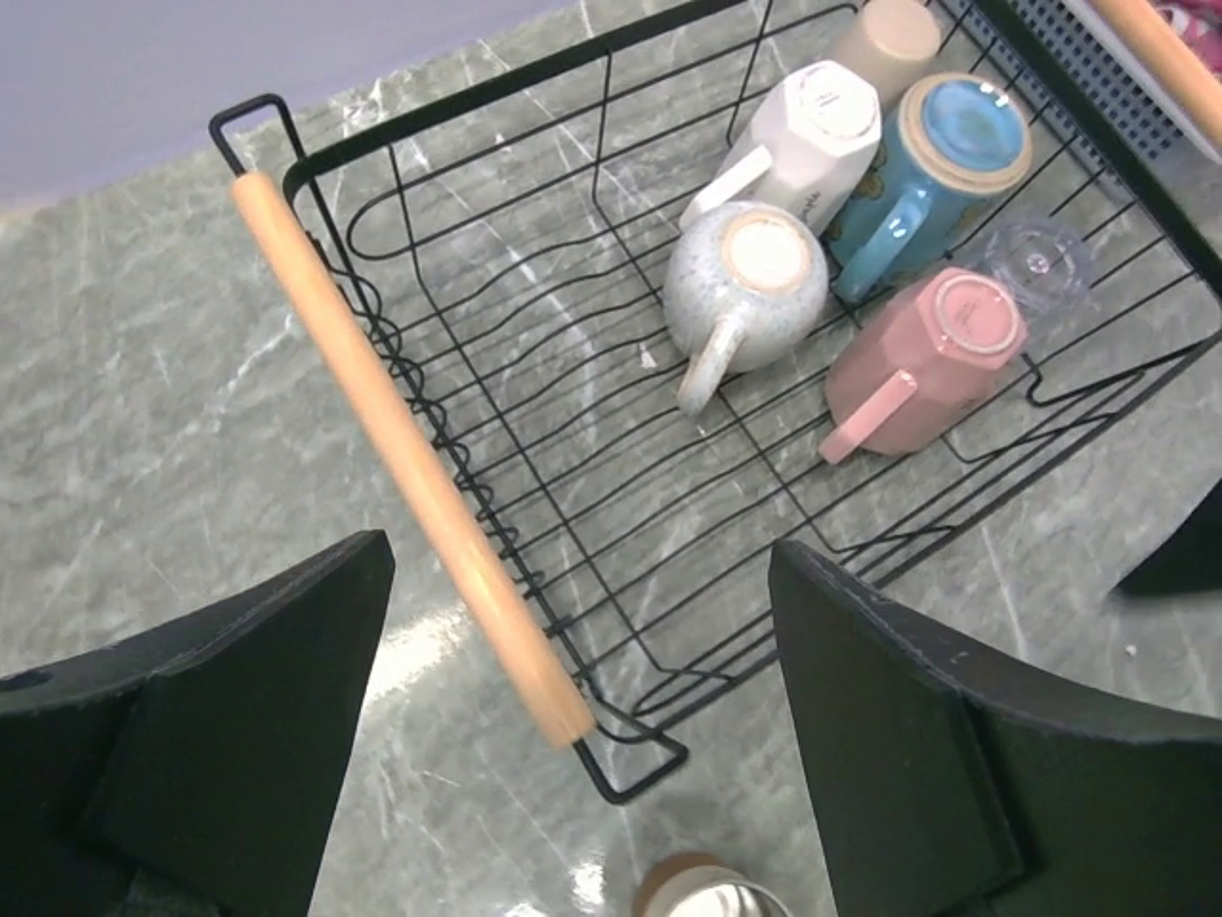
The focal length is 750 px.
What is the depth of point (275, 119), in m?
0.526
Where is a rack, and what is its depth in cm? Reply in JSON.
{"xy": [499, 266], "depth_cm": 51.7}
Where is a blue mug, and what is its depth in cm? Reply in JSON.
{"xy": [957, 138], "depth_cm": 42.5}
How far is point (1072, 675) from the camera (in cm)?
49.6
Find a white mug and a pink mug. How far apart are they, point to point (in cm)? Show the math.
White mug: at (745, 295), depth ≈ 41.4 cm
Pink mug: at (930, 358), depth ≈ 39.9 cm
Difference in the image plane ≈ 10.4 cm
Depth difference = 41.4 - 39.9 = 1.5 cm
Straight-line distance = sqrt(difference in the image plane^2 + depth difference^2) = sqrt(10.4^2 + 1.5^2) = 10.5 cm
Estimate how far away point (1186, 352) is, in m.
0.436
